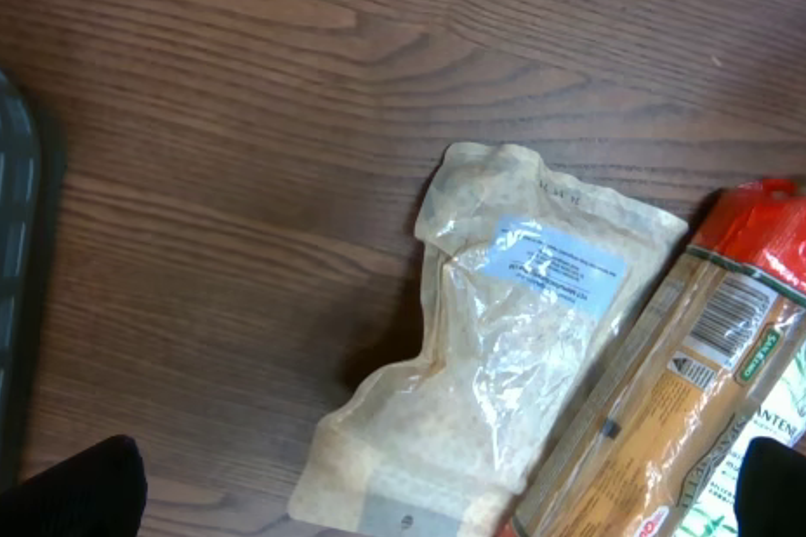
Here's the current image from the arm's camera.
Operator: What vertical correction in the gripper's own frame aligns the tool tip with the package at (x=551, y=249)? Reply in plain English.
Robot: It's 4.3 cm down in the gripper's frame.
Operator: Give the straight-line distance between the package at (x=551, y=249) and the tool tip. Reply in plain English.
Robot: My estimate: 20.3 cm.
